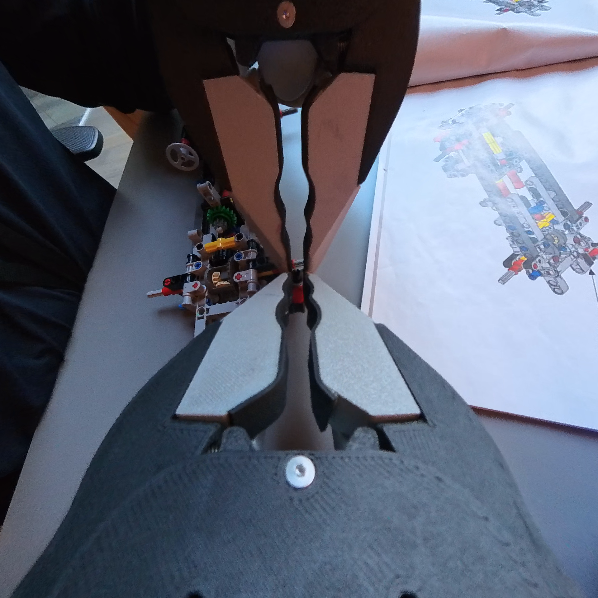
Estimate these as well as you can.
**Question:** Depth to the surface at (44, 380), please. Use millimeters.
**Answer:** 195 millimeters

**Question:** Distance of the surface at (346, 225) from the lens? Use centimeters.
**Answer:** 19.0 centimeters

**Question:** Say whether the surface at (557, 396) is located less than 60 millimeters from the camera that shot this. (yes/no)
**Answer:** no

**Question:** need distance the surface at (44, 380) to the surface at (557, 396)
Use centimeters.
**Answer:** 33.0 centimeters

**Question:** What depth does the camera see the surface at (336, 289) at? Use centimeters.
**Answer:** 17.2 centimeters

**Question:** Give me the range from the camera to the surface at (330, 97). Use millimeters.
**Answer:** 97 millimeters

